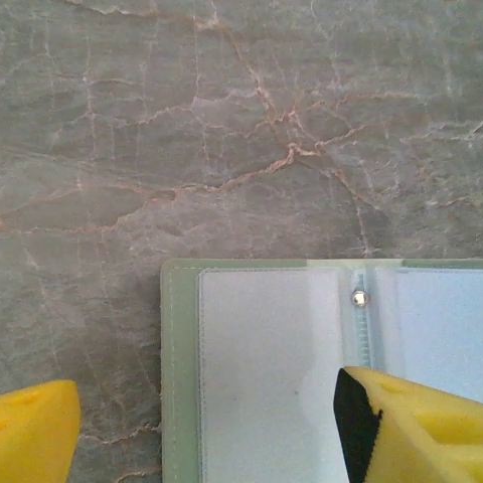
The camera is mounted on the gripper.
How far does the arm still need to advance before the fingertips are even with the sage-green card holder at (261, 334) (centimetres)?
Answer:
5.4cm
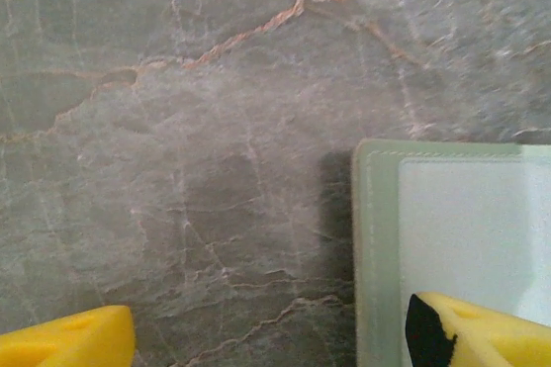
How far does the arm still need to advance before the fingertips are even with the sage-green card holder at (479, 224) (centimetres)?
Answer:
2.7cm
